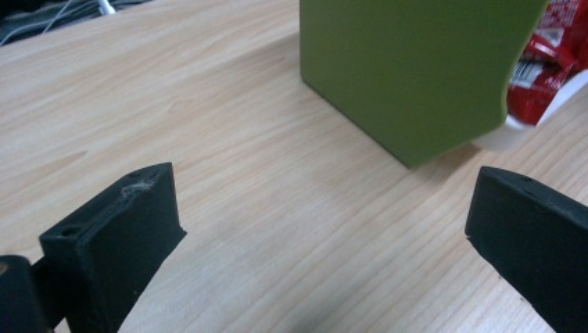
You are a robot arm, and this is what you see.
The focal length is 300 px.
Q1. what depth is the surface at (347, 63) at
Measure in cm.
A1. 19.3

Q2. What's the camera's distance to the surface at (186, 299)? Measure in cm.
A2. 15.7

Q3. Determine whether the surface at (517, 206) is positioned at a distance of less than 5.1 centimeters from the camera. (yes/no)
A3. No

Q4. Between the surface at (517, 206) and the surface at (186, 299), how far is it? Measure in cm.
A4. 15.1

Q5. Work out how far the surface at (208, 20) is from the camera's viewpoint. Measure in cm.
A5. 31.7

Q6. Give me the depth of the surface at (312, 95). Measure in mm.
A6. 243

